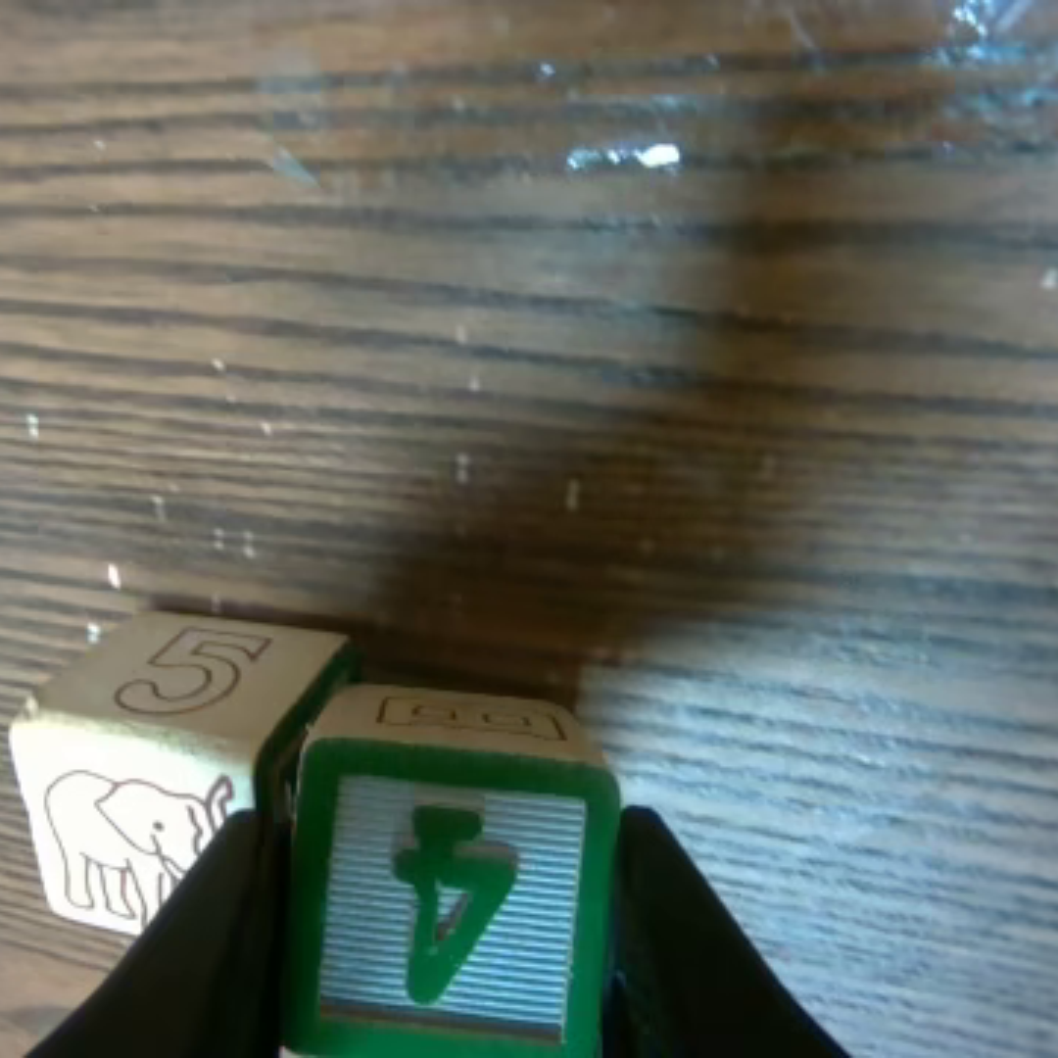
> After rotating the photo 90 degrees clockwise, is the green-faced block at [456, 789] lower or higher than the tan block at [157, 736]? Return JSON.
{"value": "lower"}
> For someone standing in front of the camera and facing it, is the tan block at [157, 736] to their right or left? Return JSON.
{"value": "right"}
